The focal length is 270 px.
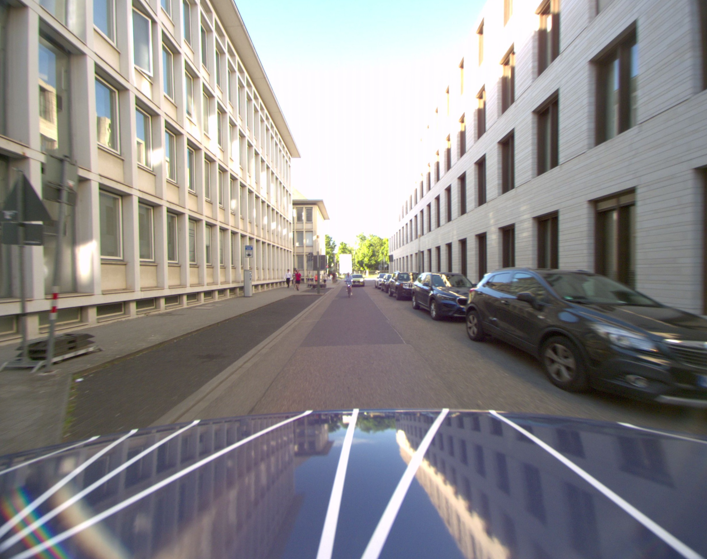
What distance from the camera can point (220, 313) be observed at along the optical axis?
1070cm

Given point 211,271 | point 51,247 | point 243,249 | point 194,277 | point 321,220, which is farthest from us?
point 321,220

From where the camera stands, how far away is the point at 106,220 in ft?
26.0

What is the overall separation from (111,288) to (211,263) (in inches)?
222

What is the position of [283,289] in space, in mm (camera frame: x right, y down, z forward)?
(-6425, 906, 24331)

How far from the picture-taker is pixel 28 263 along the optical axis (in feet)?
18.6

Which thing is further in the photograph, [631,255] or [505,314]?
[631,255]

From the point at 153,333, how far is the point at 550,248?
13.5m

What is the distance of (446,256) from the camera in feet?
64.6

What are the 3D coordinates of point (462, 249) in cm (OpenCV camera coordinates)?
(713, -194, 1726)

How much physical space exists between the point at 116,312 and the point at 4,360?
325cm

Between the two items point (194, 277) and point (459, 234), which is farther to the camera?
point (459, 234)

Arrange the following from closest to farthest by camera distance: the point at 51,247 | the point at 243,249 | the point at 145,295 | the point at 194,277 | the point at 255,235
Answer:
the point at 51,247
the point at 145,295
the point at 194,277
the point at 243,249
the point at 255,235

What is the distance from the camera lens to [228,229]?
14.6 m

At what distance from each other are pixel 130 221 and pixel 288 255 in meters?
20.7

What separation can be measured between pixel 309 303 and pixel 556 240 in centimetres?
1179

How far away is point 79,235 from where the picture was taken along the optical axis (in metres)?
6.90

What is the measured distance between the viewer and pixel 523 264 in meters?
10.7

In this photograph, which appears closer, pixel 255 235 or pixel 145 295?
pixel 145 295

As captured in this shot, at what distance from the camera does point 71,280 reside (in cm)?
689

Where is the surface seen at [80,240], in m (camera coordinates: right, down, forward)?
(-7.05, -1.00, 6.92)

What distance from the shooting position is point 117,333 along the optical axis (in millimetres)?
7138

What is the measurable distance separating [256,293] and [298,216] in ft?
81.9
